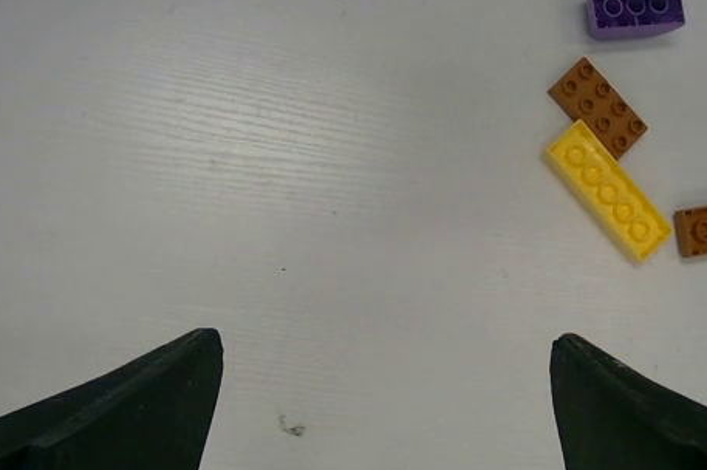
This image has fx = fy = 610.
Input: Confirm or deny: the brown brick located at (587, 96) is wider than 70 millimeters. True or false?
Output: false
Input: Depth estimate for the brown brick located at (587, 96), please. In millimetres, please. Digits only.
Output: 384
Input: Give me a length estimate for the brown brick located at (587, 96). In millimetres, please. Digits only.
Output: 62
